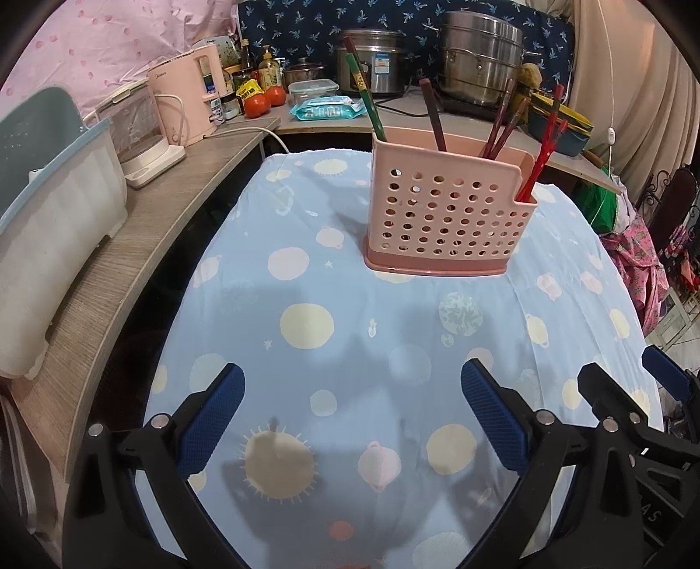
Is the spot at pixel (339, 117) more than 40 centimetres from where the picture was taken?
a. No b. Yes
b
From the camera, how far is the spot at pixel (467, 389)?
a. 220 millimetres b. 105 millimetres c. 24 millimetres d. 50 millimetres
b
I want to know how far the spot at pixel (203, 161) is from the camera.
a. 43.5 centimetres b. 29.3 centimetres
a
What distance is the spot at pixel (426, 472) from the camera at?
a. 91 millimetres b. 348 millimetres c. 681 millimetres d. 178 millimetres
d
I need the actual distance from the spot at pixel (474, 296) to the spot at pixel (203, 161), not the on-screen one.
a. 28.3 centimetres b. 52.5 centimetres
b
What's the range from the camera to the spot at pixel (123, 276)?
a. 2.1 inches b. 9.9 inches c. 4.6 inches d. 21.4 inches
b
